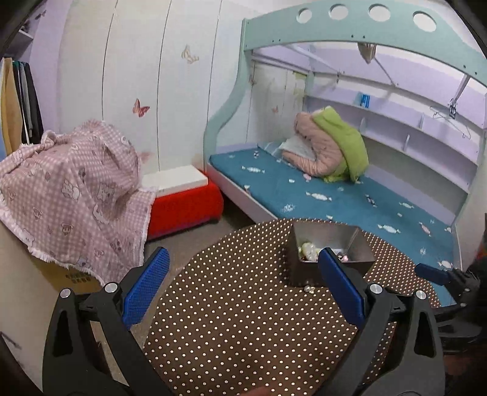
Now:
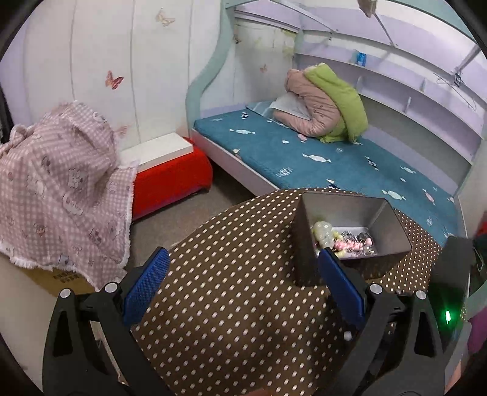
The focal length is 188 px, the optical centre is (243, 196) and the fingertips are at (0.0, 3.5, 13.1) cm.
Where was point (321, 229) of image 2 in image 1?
[308, 248]
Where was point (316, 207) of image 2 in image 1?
[303, 232]
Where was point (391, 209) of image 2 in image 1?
[361, 233]
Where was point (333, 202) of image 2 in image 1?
[318, 228]
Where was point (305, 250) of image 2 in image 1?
[294, 263]
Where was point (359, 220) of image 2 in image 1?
[340, 243]
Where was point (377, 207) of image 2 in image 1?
[352, 233]
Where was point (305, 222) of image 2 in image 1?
[294, 243]
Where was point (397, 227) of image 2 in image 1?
[366, 247]
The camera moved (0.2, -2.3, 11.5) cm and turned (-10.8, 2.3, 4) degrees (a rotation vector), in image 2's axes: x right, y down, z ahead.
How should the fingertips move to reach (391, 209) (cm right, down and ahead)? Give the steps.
In image 1: (361, 233)
Lens distortion: too large to triangulate
Depth by eye ≈ 20.3 cm
Right of the camera ≈ 20.8 cm
Down from the camera ≈ 1.9 cm
Offset = (right, down, depth) - fingertips = (20.8, 1.9, 20.3) - (0.0, 3.5, 13.1) = (20.8, -1.6, 7.2) cm
Would closing now pinch that exact spot? no
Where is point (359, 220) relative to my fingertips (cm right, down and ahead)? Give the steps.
In image 1: (340, 243)
Lens distortion: too large to triangulate
Depth by eye ≈ 23.7 cm
Right of the camera ≈ 17.2 cm
Down from the camera ≈ 3.5 cm
Offset = (right, down, depth) - fingertips = (17.2, 3.5, 23.7) - (0.0, 3.5, 13.1) = (17.2, 0.0, 10.6) cm
Would closing now pinch that exact spot? no
